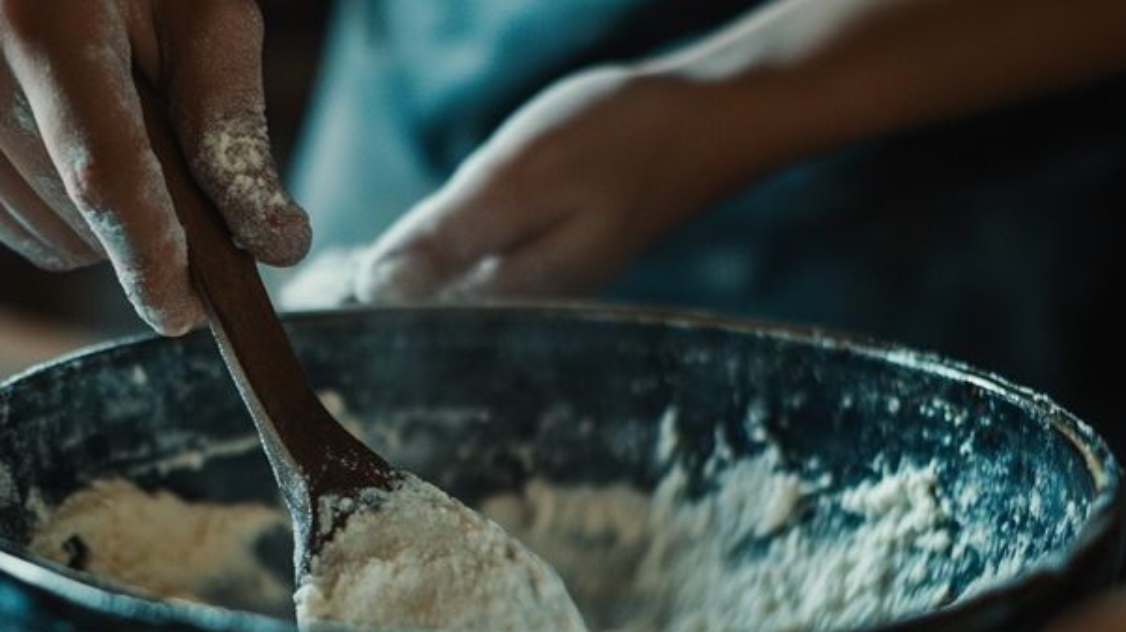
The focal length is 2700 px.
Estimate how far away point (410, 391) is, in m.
0.804
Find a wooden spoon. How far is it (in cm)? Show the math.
Pixel: (270, 365)
Opposite edges: (139, 90), (341, 522)
Size in pixels = √((341 - 139)² + (522 - 90)²) = 477 px
Physical size ≈ 13.0 cm
Depth = focal length × physical size / size in pixels = 2700 × 13.0 / 477 = 73.6 cm
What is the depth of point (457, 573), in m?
0.708
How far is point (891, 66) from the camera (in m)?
0.900
